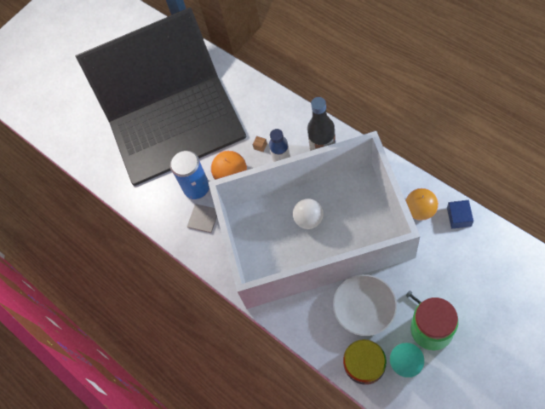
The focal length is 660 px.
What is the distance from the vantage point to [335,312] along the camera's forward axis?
1357 millimetres

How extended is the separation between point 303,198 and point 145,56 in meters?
0.53

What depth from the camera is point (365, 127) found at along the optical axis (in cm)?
253.0

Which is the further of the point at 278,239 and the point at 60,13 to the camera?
the point at 60,13

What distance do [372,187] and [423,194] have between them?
5.18 inches

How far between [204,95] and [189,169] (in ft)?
0.96

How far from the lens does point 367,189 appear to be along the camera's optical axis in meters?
1.50

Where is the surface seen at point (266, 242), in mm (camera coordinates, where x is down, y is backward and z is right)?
(85, -1469, -12)

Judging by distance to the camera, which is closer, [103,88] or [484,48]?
[103,88]

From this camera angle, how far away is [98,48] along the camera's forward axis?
1.56m

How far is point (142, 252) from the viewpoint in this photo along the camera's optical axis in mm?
2415

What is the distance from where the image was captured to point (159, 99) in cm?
166.2

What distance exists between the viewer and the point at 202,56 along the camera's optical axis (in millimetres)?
1640

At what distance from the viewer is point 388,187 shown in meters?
1.41

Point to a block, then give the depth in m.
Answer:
(460, 214), 1.412 m

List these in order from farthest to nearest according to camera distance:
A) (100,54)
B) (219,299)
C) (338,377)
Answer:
(219,299), (100,54), (338,377)

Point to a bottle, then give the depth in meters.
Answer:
(320, 126), 1.386 meters

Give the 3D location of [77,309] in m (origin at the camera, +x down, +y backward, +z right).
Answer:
(0.379, -2.349, -0.704)

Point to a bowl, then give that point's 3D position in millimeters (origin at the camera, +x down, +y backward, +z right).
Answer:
(364, 305), at (212, -1379, 194)

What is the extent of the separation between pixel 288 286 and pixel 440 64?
1583 mm
